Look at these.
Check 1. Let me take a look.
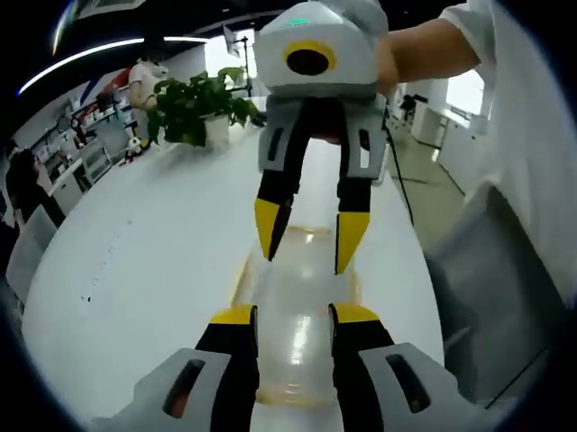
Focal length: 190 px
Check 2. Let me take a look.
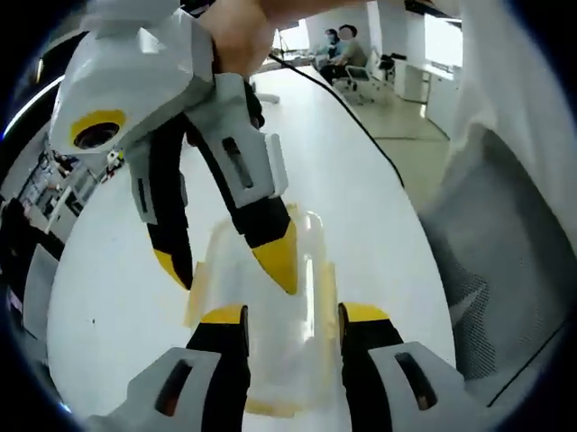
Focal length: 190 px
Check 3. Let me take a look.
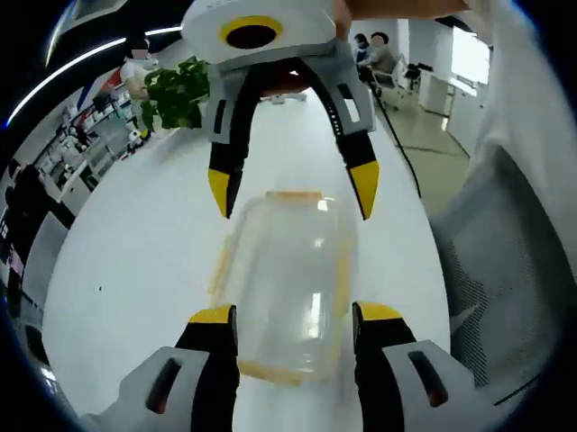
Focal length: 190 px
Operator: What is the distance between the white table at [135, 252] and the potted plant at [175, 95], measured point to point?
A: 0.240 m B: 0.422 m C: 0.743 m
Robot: B
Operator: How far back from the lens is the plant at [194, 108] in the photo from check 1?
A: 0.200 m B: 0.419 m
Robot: B
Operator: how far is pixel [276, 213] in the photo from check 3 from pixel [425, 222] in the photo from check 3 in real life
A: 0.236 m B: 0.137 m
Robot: A
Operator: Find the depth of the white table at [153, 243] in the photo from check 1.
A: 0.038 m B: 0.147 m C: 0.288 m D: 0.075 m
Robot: C
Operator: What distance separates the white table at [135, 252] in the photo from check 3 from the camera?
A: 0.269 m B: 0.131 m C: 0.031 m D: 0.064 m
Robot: A
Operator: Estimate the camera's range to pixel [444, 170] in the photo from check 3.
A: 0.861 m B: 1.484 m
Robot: B
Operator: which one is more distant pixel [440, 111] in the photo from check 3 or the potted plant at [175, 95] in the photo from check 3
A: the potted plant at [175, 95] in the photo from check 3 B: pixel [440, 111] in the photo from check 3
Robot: B
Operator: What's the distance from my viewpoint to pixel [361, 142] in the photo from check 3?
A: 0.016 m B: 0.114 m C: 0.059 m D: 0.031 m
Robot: B
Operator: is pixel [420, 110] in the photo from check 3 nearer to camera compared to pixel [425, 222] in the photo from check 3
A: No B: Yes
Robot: A
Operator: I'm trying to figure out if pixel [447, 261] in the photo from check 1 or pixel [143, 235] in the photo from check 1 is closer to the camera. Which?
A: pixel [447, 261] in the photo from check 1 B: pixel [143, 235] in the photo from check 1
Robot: A
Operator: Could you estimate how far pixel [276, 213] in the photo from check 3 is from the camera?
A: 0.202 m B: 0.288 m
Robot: B
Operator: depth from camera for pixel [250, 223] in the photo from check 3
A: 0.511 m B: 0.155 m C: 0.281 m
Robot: C
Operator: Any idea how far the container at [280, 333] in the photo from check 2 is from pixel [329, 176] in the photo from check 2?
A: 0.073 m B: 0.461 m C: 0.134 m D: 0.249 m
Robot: D
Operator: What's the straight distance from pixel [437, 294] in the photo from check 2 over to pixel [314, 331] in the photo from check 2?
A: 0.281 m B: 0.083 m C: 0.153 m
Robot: C
